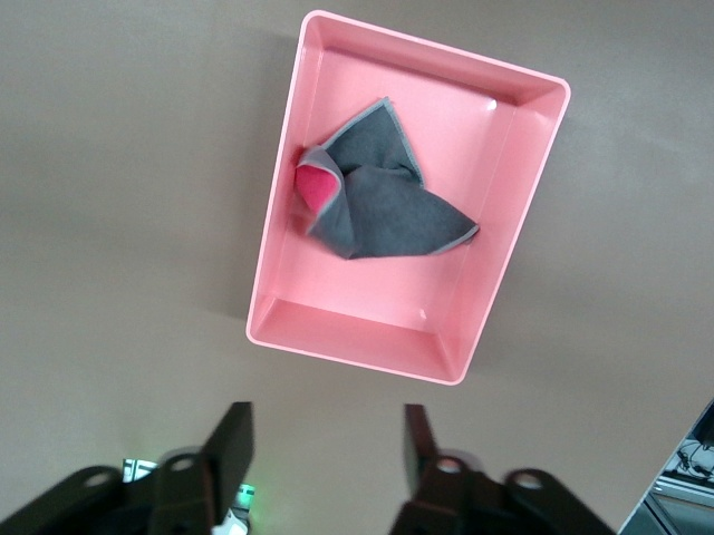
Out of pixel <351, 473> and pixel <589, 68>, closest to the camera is pixel <589, 68>.
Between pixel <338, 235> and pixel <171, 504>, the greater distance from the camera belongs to pixel <338, 235>.
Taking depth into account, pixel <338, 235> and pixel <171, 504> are 39.6 cm apart.
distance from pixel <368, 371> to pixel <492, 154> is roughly 31.5 cm
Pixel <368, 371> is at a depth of 57.9 cm.
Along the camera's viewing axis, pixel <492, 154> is 48.6 cm out.
